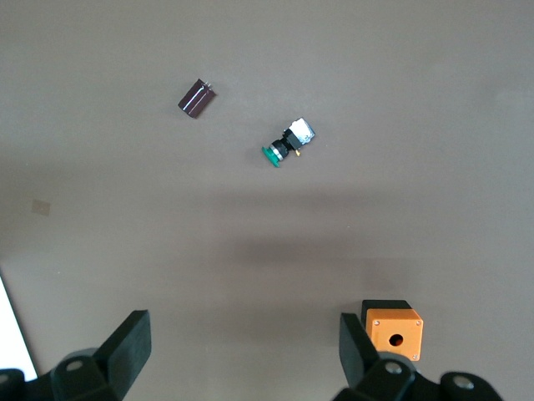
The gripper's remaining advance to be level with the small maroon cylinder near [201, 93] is 13 inches.
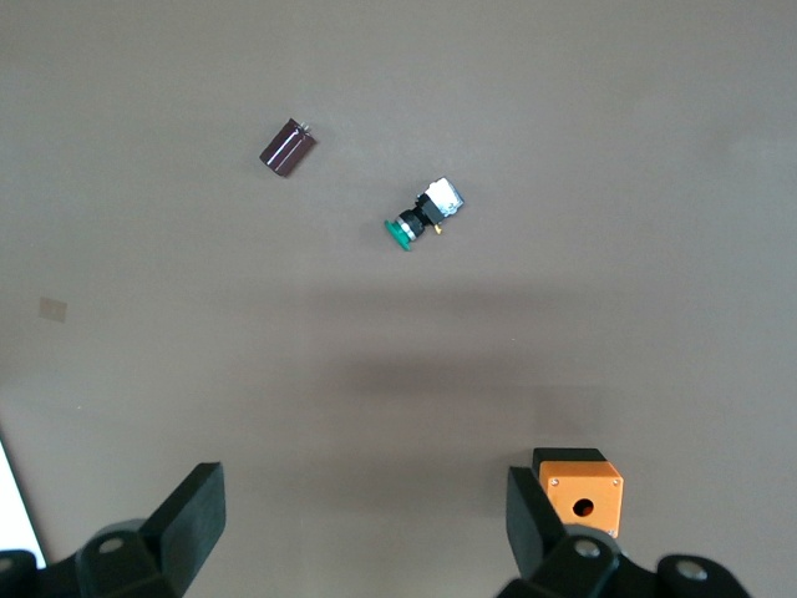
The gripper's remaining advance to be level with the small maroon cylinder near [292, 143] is 13 inches.
